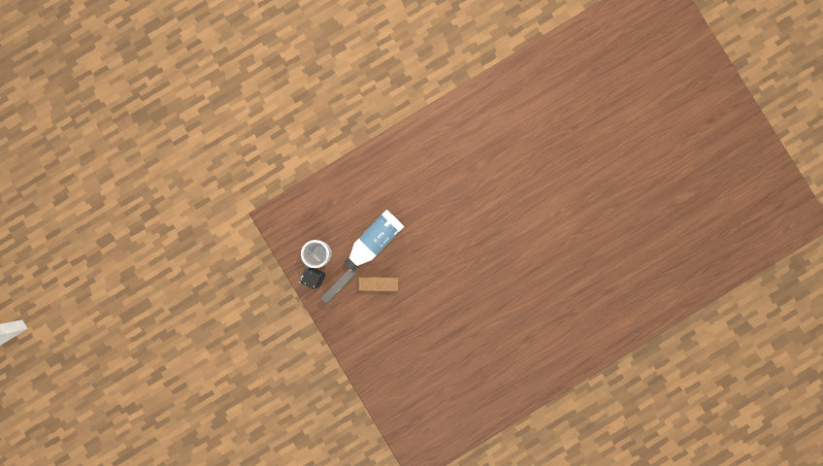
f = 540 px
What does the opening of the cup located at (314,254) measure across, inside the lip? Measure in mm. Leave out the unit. 46
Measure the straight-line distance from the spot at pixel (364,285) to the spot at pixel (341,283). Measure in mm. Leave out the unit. 52
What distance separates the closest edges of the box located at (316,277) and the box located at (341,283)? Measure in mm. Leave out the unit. 20
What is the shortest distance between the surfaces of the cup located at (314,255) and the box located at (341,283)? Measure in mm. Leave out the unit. 40
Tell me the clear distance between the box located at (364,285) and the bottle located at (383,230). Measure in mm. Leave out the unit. 15
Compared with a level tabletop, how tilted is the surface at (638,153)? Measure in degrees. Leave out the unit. 0
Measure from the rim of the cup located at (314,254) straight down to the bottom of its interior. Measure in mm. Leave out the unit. 74
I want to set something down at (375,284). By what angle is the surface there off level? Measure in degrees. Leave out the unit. 0
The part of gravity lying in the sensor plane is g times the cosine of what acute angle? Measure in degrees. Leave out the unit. 89
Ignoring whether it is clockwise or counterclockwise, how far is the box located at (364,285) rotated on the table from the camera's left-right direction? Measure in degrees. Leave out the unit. 1
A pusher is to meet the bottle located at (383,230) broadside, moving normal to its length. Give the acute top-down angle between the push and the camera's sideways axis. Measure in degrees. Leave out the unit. 44
